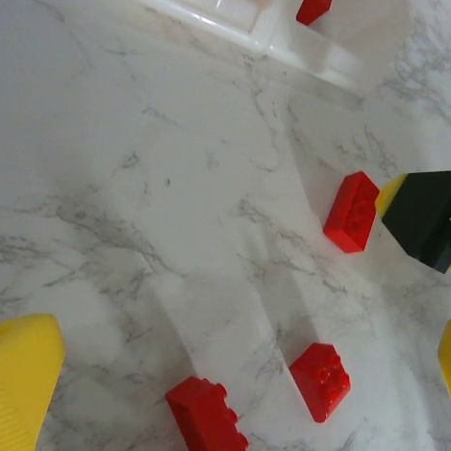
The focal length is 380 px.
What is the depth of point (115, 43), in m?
0.24
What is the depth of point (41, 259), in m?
0.19
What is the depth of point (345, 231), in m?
0.30
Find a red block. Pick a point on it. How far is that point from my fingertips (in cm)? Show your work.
Where the fingertips would meet: pixel (250, 335), depth: about 9.5 cm
Red block: pixel (319, 374), depth: about 25.6 cm
Ahead = object depth - fingertip depth = 25.6 - 9.5 = 16.1 cm
Right of the fingertips: about 4.9 cm
Down from the fingertips: about 7.7 cm
Straight-line distance = sqrt(ahead^2 + right^2 + down^2) = sqrt(16.1^2 + 4.9^2 + 7.7^2) = 18.5 cm
